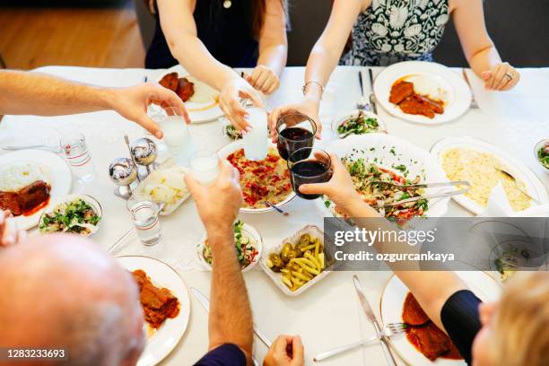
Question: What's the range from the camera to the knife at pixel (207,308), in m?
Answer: approximately 1.14 metres

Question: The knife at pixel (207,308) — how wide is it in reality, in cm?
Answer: approximately 2 centimetres

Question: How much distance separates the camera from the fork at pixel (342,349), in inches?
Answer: approximately 43 inches

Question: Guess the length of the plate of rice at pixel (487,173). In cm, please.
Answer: approximately 31 centimetres

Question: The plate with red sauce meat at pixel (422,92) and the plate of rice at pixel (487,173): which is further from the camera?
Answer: the plate with red sauce meat

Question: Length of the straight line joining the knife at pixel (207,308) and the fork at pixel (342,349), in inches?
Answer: approximately 11 inches

